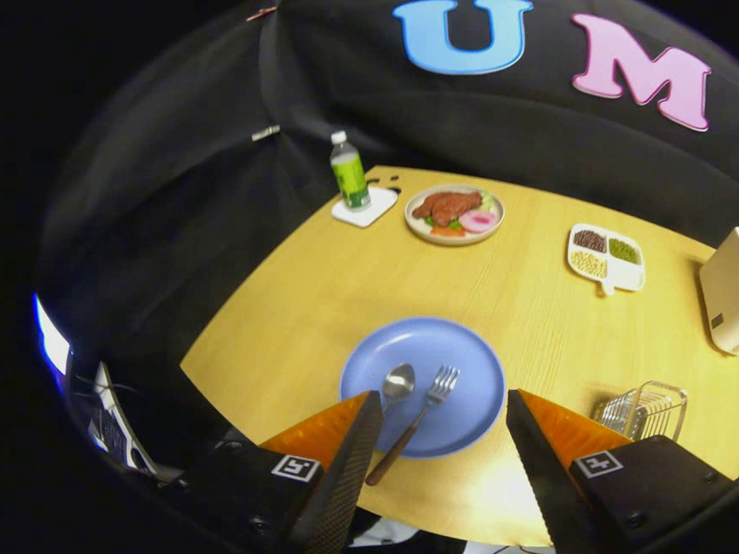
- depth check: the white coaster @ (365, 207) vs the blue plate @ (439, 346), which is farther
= white coaster
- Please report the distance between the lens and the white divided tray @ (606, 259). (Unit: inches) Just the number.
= 14.4
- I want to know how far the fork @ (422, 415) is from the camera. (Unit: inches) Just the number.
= 11.1
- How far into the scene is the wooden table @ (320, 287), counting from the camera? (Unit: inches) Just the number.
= 20.0
